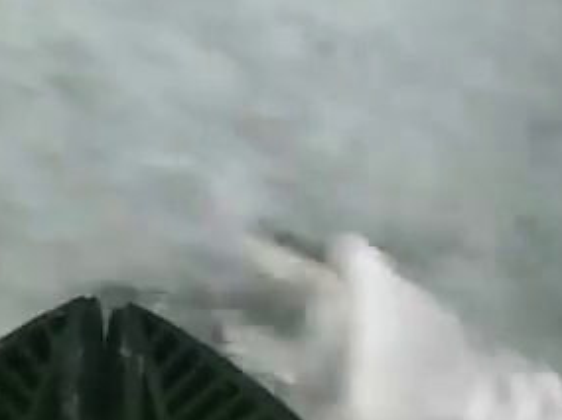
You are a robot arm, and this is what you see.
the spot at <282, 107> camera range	11 cm
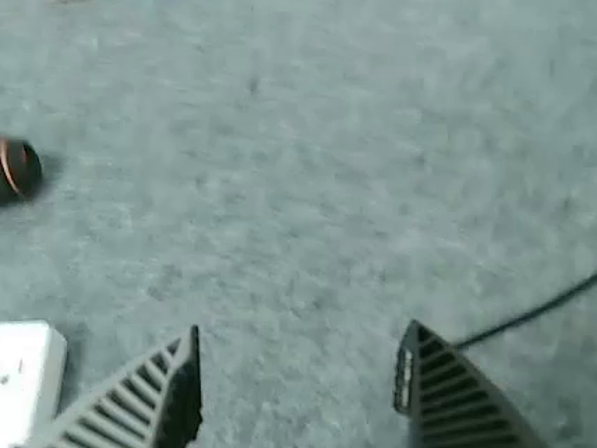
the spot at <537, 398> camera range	24 cm
